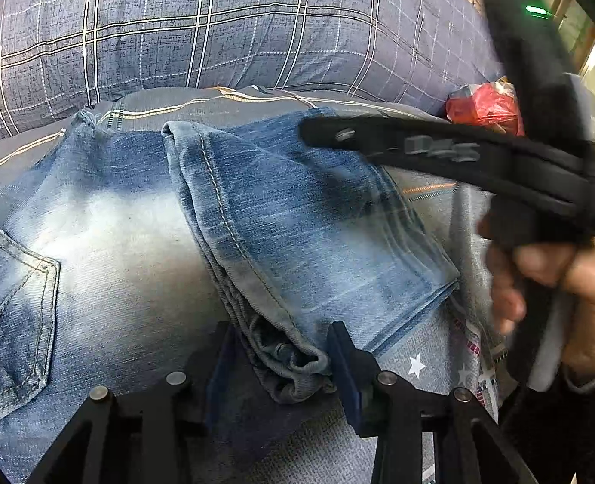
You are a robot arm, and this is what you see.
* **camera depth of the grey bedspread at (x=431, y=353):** 15 cm
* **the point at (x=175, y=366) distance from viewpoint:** 9 cm
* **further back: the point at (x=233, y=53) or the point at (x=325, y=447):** the point at (x=233, y=53)
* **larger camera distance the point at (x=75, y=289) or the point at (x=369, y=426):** the point at (x=75, y=289)
